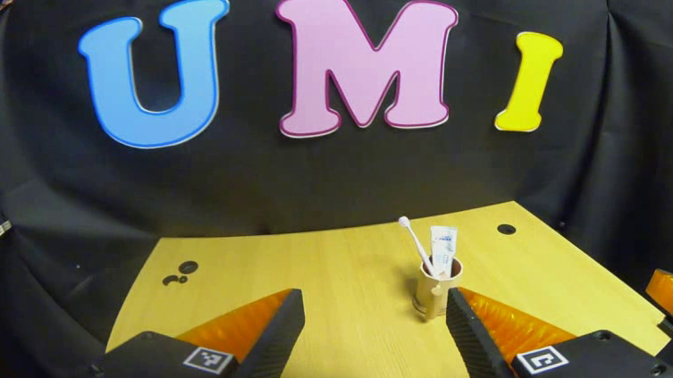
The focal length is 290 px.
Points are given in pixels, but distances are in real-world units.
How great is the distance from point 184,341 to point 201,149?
52.9 cm

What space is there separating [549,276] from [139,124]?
95.7 centimetres

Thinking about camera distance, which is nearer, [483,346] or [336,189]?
[483,346]

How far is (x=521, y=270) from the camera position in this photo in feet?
1.78

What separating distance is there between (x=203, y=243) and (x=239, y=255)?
0.421 feet

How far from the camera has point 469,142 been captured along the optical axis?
61.4cm

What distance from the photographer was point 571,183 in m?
0.72

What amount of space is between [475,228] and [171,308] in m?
0.79

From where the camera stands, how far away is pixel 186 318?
472 millimetres

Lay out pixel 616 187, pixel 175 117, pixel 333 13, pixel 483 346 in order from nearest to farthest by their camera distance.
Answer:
pixel 483 346
pixel 333 13
pixel 175 117
pixel 616 187

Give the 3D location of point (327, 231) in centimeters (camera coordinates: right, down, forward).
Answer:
(-2.6, 13.0, 76.0)

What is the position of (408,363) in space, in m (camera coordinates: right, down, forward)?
(0.104, 0.330, 0.382)

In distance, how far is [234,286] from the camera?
0.57m

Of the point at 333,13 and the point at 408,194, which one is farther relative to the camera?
the point at 408,194

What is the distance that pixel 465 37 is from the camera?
0.46 m

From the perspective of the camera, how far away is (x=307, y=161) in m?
0.59

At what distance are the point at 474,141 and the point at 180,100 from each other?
0.64 metres

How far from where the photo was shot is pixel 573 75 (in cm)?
51.8

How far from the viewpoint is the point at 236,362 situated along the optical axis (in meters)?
0.08

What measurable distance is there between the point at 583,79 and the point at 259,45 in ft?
2.75

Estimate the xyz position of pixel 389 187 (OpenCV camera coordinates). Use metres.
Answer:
(0.125, -0.004, 0.671)

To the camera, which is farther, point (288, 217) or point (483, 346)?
point (288, 217)

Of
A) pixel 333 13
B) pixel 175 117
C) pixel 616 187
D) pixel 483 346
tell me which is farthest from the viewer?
pixel 616 187
